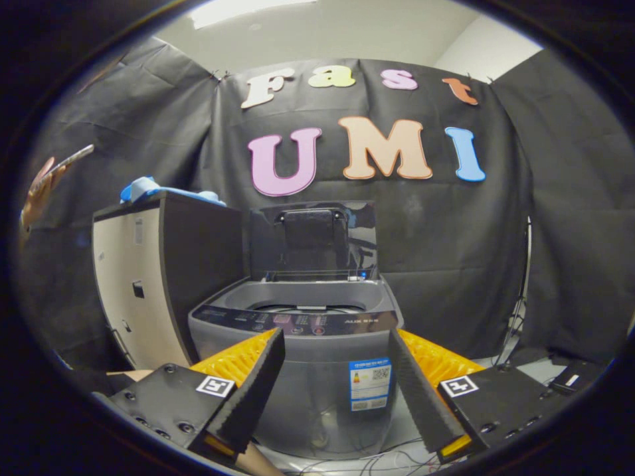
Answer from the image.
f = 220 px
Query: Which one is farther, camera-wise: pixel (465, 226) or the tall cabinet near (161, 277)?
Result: pixel (465, 226)
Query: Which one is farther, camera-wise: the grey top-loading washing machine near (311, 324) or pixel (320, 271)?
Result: pixel (320, 271)
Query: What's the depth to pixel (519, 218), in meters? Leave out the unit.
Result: 0.643
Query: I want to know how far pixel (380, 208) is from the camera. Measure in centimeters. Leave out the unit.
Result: 72.8
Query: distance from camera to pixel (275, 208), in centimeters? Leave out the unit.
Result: 59.1
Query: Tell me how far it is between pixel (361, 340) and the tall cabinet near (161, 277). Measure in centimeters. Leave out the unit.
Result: 33.8
